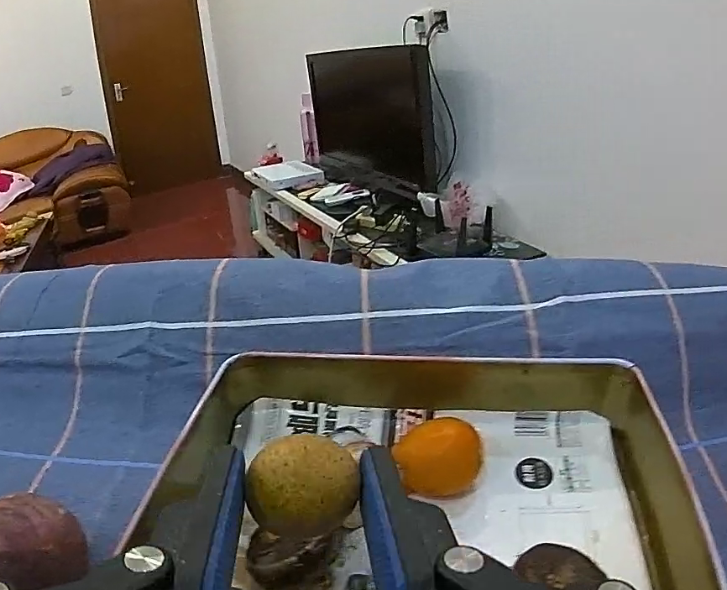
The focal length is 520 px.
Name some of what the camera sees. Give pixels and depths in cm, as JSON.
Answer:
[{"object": "round brownish-green speckled fruit", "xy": [302, 482], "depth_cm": 10.6}]

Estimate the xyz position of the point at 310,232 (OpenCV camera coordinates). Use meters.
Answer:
(-0.199, -0.236, 1.941)

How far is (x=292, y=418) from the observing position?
0.26 metres

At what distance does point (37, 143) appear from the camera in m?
3.09

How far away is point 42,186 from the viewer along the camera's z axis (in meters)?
2.83

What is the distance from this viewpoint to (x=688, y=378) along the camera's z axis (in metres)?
0.25

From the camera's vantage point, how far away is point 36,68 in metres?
3.17

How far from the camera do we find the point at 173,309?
291 millimetres

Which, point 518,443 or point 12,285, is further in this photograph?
point 12,285

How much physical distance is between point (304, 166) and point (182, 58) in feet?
8.08

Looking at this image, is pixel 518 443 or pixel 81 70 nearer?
pixel 518 443

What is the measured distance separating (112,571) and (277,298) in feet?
0.75

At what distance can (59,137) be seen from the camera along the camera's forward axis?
10.410ft

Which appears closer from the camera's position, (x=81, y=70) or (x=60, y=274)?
(x=60, y=274)

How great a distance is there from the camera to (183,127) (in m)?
3.98

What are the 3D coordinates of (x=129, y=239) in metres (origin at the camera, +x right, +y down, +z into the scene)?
(-1.483, -0.372, 3.055)

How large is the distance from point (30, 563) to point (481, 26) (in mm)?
1505

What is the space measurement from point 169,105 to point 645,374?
169.76 inches
